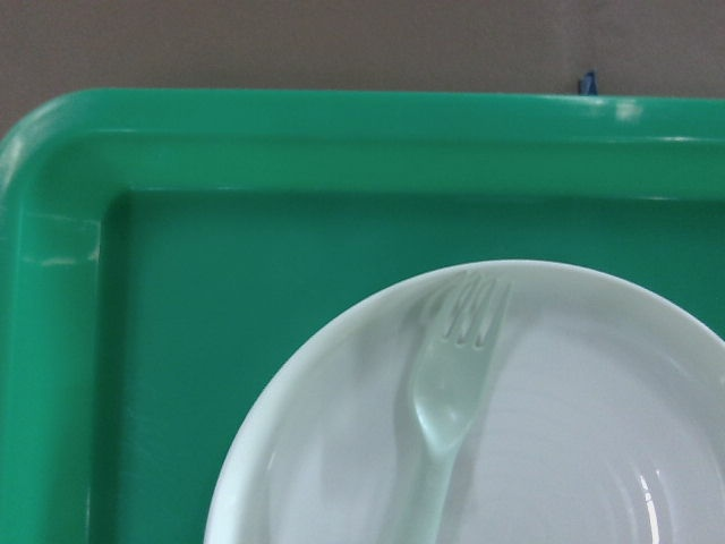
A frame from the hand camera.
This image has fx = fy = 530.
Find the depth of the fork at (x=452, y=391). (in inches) 6.8 inches.
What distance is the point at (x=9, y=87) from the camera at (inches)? 7.3 inches.
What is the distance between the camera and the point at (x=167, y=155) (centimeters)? 16.3 centimeters.
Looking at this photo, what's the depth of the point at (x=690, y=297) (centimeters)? 18.3 centimeters.
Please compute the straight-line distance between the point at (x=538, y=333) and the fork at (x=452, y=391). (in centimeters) 3.4 centimeters.
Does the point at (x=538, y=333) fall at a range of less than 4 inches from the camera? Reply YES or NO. NO.
